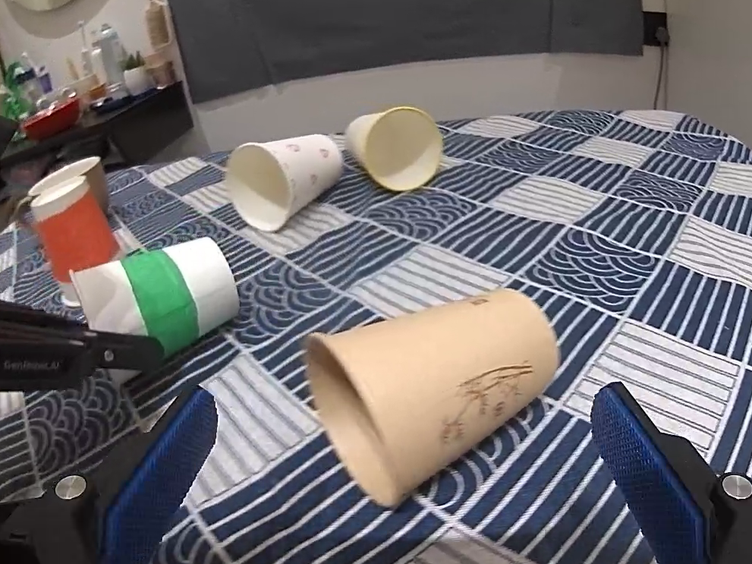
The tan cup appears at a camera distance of 15.1 cm.
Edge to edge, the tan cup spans 5.7 cm.
